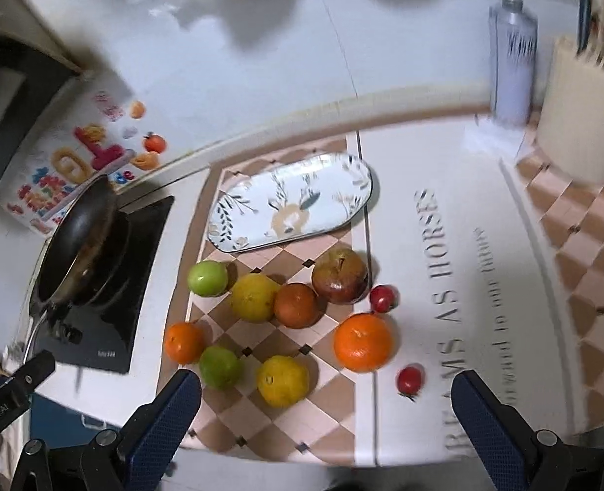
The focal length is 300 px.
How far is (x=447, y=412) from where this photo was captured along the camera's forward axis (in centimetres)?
25.2

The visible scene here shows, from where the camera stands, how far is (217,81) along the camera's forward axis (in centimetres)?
49.6

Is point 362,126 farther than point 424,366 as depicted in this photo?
Yes

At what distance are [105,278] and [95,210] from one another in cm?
21.4

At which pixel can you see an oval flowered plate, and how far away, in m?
(291, 203), 0.483 m

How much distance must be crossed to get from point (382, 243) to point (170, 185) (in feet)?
1.81

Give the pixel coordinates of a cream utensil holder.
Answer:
[584, 114]

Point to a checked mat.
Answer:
[278, 424]

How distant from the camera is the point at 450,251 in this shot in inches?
13.69

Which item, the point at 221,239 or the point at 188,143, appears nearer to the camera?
the point at 221,239

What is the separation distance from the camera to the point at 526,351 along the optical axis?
0.25 m

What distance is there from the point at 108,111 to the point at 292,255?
528 millimetres

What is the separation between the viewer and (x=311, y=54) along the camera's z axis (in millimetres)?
450

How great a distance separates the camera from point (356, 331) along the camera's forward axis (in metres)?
0.29

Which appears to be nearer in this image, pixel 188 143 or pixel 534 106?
pixel 534 106

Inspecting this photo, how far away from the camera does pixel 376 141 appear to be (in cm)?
50.3

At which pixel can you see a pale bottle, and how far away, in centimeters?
[515,64], 32.0 centimeters

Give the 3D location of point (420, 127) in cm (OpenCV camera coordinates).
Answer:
(20.5, -21.7, 48.7)

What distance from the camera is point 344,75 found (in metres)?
0.48

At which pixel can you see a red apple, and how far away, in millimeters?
[340,275], 332 millimeters

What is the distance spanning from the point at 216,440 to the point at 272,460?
0.09 metres

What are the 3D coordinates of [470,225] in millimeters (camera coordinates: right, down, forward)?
(219, -32, 355)
